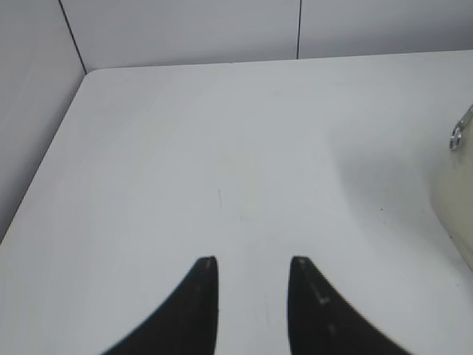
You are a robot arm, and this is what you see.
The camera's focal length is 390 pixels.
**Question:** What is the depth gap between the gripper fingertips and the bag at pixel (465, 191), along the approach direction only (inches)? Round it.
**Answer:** 10 in

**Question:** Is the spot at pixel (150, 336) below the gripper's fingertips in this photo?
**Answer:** yes

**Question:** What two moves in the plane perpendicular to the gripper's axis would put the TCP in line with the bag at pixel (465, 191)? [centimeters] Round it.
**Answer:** 21 cm to the right, 8 cm down

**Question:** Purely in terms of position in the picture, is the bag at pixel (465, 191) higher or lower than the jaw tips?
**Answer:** higher

